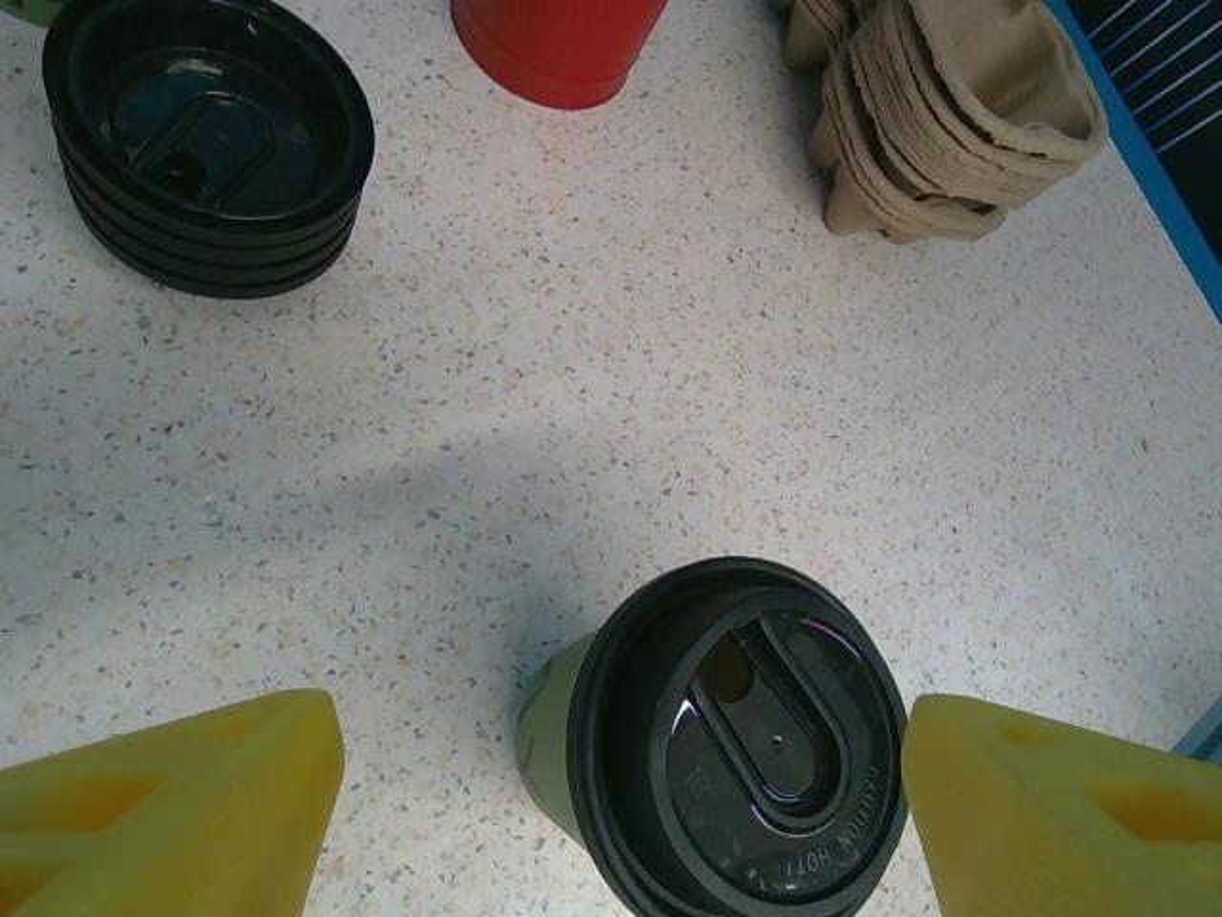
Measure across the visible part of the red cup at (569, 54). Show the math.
Real size: about 7.7 cm
Edges: (470, 54), (638, 54)
Apparent size = 638 - 470 = 168 px
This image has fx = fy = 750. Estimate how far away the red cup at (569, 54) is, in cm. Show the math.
Depth = focal length * real size / apparent size = 750 * 7.7 / 168 = 34.4 cm
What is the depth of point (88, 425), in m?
0.237
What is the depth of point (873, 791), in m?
0.170
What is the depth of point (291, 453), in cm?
25.9
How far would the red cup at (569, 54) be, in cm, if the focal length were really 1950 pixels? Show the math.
Depth = focal length * real size / apparent size = 1950 * 7.7 / 168 = 89.4 cm
